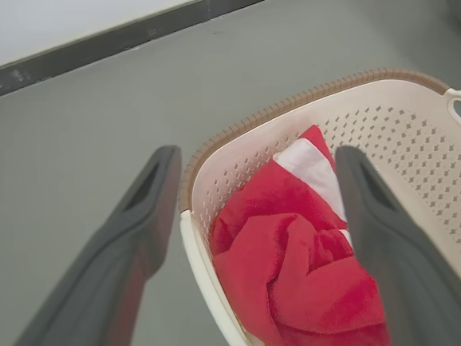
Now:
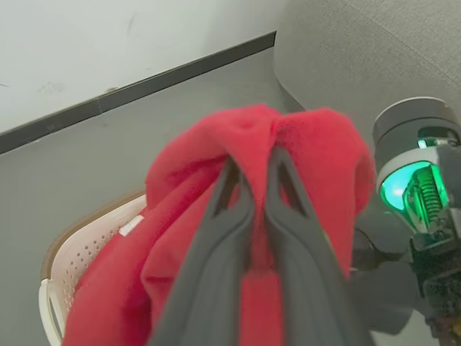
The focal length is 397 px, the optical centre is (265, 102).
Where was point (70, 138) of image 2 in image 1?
[174, 47]
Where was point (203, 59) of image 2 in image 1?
out of view
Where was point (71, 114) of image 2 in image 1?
[175, 18]
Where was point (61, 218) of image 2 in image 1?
[172, 140]
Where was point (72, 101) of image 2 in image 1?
[177, 0]
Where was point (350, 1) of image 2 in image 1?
out of view
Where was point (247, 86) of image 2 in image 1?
out of view
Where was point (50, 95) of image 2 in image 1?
out of view
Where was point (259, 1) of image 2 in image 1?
out of view
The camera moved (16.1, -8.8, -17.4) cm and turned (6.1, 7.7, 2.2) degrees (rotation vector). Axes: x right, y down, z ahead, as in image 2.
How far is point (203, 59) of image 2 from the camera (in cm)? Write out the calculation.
Match in image 1: out of view, so can't triangulate
Depth ~ 94.4 cm
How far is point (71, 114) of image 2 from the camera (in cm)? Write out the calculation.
Match in image 1: (175, 18)
Lens distortion: small
Corrected for the turn = (175, 18) rotated by (-6.1, -7.7, -2.2) degrees = (116, 63)
Shift in y = 63 - 114 = -51 px
Pixels from centre = 63 - 102 = -39 px
Depth = (focal length * move down - pixels from centre * move ahead) / shift = (397 * (-8.8) - (-39) * (-17.4)) / (-51) = (-3493.6 - 678.6) / (-51) = -4172.2 / (-51) = 81.8 cm
